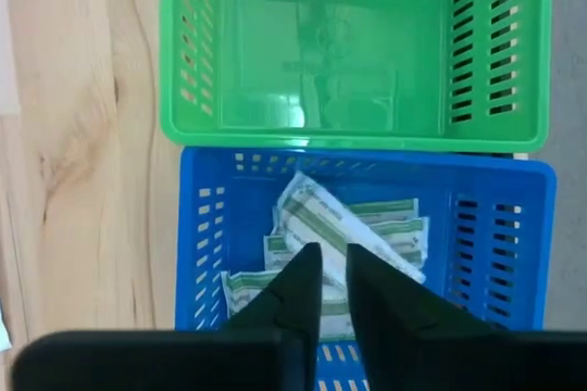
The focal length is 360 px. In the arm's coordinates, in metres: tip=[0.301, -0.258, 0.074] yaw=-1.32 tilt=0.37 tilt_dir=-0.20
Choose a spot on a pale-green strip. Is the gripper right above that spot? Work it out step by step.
Pale-green strip: pixel (327, 222)
Spot straight below the gripper: (299, 230)
Error right in the picture ≈ 0.015 m
Error up in the picture ≈ 0.005 m
Picture right, in the arm's axes = (cos(yaw), sin(yaw)) = (cos(-1.32), sin(-1.32)) = (0.248, -0.969)
Picture up, in the arm's axes = (-sin(yaw), cos(yaw)) = (0.969, 0.248)
Move = error right × picture right + error up × picture up = 0.015 × (0.248, -0.969) + 0.005 × (0.969, 0.248) = (0.009, -0.013) m
Target = tip + move = (0.301, -0.258) + (0.009, -0.013) = (0.310, -0.271) m
Length of the move = √(0.009² + (-0.013)²) = 0.016 m
Lined up (within 0.02 m)? 0.016 < 0.02, so yes
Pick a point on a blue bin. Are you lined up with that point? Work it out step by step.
Blue bin: pixel (496, 218)
Spot straight below the gripper: (299, 230)
Error right in the picture ≈ 0.093 m
Error up in the picture ≈ 0.007 m
Picture right, in the arm's axes = (cos(yaw), sin(yaw)) = (cos(-1.32), sin(-1.32)) = (0.248, -0.969)
Picture up, in the arm's axes = (-sin(yaw), cos(yaw)) = (0.969, 0.248)
Move = error right × picture right + error up × picture up = 0.093 × (0.248, -0.969) + 0.007 × (0.969, 0.248) = (0.030, -0.088) m
Target = tip + move = (0.301, -0.258) + (0.030, -0.088) = (0.331, -0.346) m
Length of the move = √(0.030² + (-0.088)²) = 0.093 m
Lined up (within 0.02 m)? 0.093 ≥ 0.02, so no
